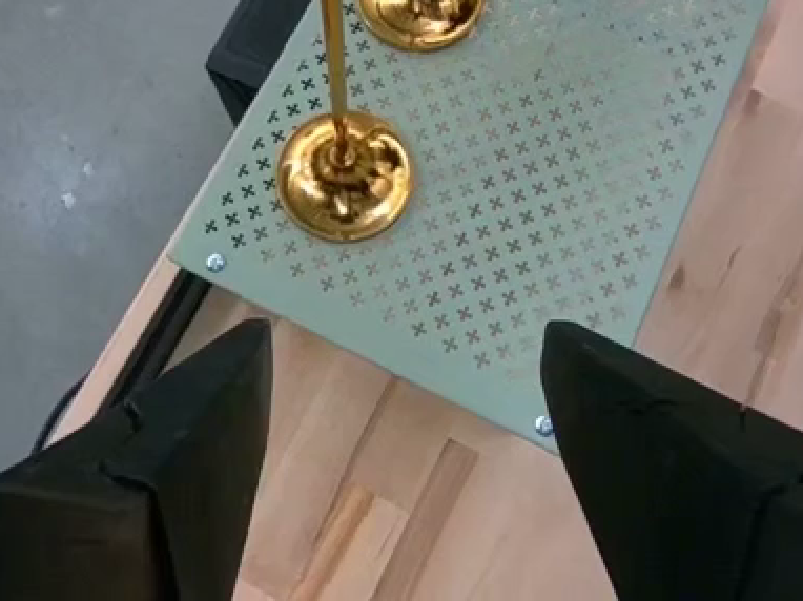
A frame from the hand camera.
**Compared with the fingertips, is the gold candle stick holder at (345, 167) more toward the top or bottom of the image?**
The gold candle stick holder at (345, 167) is closer to the top edge than the fingertips.

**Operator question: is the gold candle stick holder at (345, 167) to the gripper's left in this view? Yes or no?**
yes

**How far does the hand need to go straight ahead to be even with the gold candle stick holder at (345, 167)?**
The fingertips would come level with the gold candle stick holder at (345, 167) after a forward move of 8.5 in.

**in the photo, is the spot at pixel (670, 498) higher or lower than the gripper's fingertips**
In the photo, the spot at pixel (670, 498) appears lower than the gripper's fingertips.

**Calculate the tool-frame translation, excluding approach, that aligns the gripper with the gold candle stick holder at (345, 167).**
The in-plane displacement from the gripper axis to the gold candle stick holder at (345, 167) amounts to 0.5 in left and 1.1 in down.

